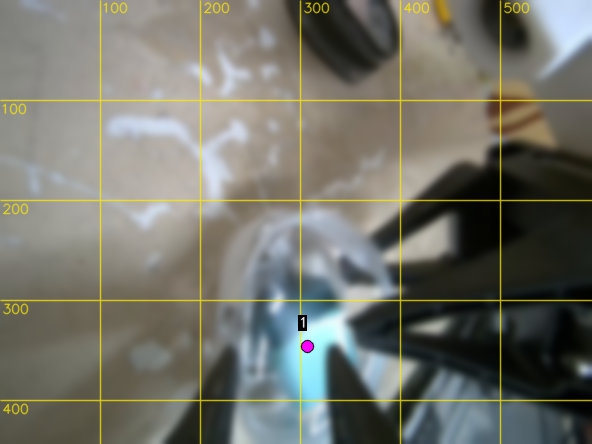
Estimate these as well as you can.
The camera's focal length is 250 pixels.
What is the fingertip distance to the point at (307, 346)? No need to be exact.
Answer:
2 centimeters in a straight line.
